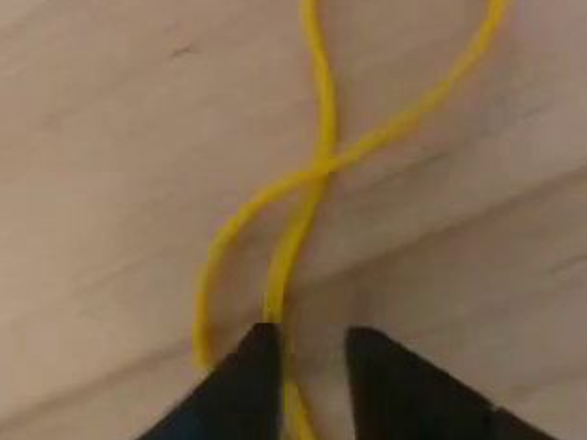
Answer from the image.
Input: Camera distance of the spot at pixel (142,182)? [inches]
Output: 3.6 inches
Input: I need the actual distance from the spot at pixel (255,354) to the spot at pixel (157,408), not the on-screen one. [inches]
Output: 0.9 inches
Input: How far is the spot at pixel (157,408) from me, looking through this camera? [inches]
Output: 3.9 inches
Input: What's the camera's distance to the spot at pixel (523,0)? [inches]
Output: 3.2 inches
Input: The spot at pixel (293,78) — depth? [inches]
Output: 3.4 inches
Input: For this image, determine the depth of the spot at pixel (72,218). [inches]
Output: 3.7 inches
